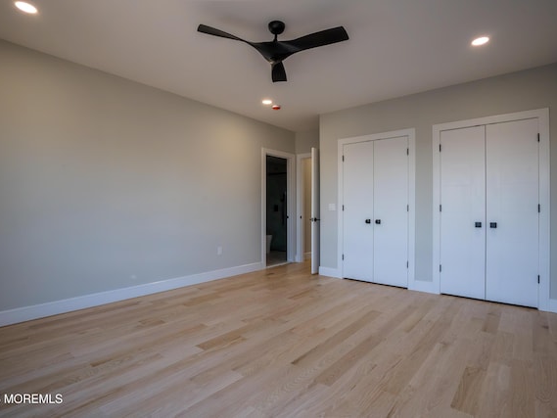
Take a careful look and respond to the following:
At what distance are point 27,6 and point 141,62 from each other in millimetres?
1006

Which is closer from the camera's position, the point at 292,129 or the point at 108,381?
the point at 108,381

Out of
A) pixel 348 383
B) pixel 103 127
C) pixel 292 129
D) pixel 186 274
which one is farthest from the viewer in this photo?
pixel 292 129

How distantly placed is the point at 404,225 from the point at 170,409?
11.5 ft

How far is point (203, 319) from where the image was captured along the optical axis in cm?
300

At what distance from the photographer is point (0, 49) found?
279 centimetres

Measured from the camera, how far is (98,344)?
2.45m

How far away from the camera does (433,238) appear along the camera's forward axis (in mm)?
3921

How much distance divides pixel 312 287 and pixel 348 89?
8.87ft

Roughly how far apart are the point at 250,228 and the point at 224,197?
765 millimetres

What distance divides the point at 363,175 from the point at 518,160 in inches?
71.5

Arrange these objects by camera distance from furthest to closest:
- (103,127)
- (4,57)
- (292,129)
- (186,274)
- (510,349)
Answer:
(292,129)
(186,274)
(103,127)
(4,57)
(510,349)

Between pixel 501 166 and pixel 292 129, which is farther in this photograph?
pixel 292 129

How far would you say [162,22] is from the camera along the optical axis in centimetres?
252

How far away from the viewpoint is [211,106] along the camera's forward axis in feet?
15.2

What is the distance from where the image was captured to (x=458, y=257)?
3752 mm

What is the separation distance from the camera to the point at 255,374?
6.60 ft

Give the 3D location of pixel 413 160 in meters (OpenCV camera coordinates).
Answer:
(1.83, -0.66, 4.08)

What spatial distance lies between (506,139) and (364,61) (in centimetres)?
190

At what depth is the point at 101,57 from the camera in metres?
3.11

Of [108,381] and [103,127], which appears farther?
[103,127]

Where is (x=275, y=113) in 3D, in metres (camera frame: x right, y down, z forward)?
(-0.05, -1.57, 4.93)

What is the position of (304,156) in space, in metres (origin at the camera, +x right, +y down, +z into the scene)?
(0.54, -1.08, 6.15)
